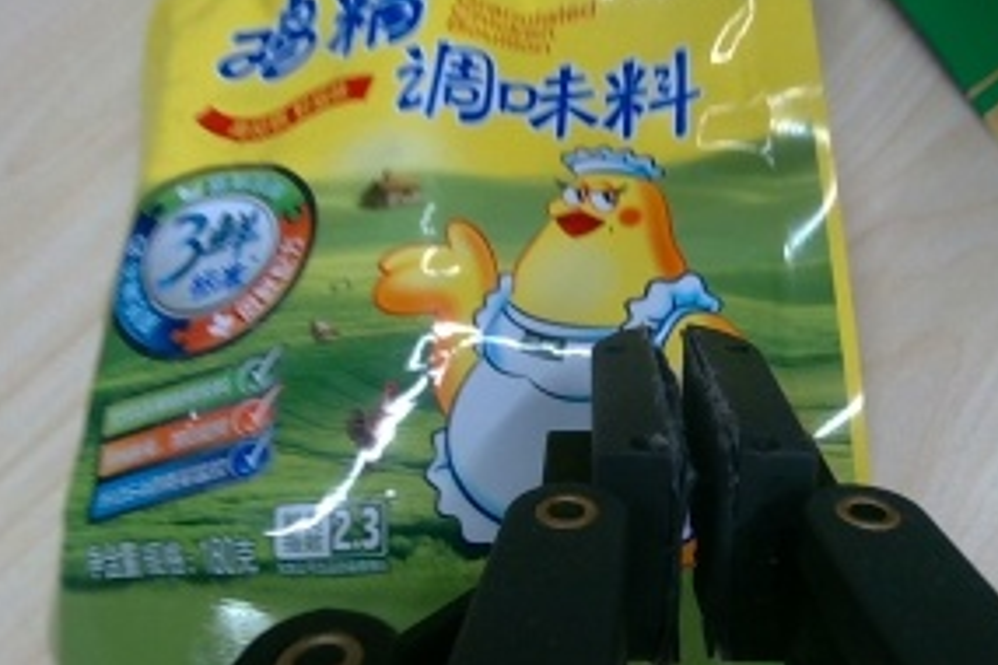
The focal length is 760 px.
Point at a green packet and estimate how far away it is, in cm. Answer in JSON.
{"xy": [491, 159], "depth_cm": 14.0}
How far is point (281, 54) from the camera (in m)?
0.157
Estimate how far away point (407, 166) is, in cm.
13.8
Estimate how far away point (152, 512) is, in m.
0.122
